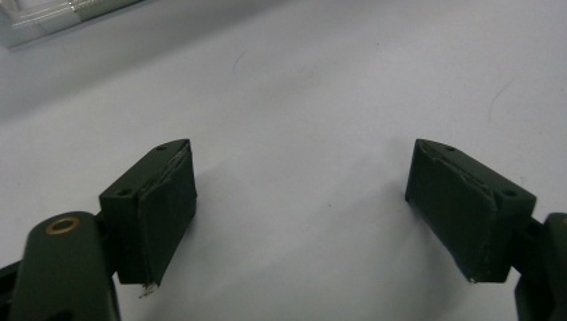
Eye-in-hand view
| farther of pixel [437, 28] and pixel [202, 294] | pixel [437, 28] |
| farther of pixel [540, 82] and pixel [471, 242] | pixel [540, 82] |
| farther of pixel [441, 114] and pixel [277, 232] | pixel [441, 114] |
| lens-to-pixel [178, 256] distance | 9.8 centimetres |
| pixel [471, 242] / pixel [437, 28] distance | 11.8 centimetres |
